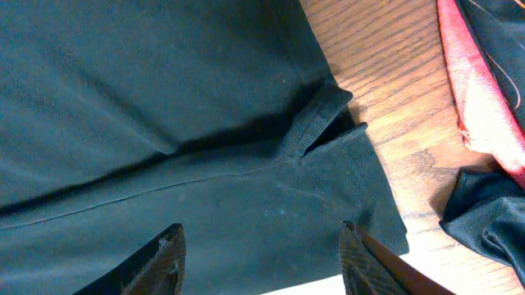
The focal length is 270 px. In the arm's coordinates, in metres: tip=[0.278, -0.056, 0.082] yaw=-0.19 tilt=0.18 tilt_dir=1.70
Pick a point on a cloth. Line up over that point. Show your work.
Cloth: pixel (490, 109)
Where the gripper would land: (268, 164)
Gap right in the image ≈ 0.130 m
Gap up in the image ≈ 0.040 m
Image right, in the arm's axes = (cos(yaw), sin(yaw)) = (cos(-0.19), sin(-0.19)) = (0.982, -0.189)
Image up, in the arm's axes = (-sin(yaw), cos(yaw)) = (0.189, 0.982)
Move = gap right × image right + gap up × image up = 0.130 × (0.982, -0.189) + 0.040 × (0.189, 0.982) = (0.135, 0.015) m
New position = tip + move = (0.278, -0.056) + (0.135, 0.015) = (0.413, -0.041) m
Distance to move = √(0.135² + 0.015²) = 0.136 m
Lined up before moving (within 0.02 m)? 0.136 ≥ 0.02, so no
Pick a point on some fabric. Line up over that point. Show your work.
Fabric: pixel (484, 216)
Where the gripper would land: (268, 164)
Gap right in the image ≈ 0.138 m
Gap up in the image ≈ -0.027 m
Image right, in the arm's axes = (cos(yaw), sin(yaw)) = (cos(-0.19), sin(-0.19)) = (0.982, -0.189)
Image up, in the arm's axes = (-sin(yaw), cos(yaw)) = (0.189, 0.982)
Move = gap right × image right + gap up × image up = 0.138 × (0.982, -0.189) + (-0.027) × (0.189, 0.982) = (0.130, -0.053) m
New position = tip + move = (0.278, -0.056) + (0.130, -0.053) = (0.408, -0.109) m
Distance to move = √(0.130² + (-0.053)²) = 0.140 m
Lined up before moving (within 0.02 m)? 0.140 ≥ 0.02, so no
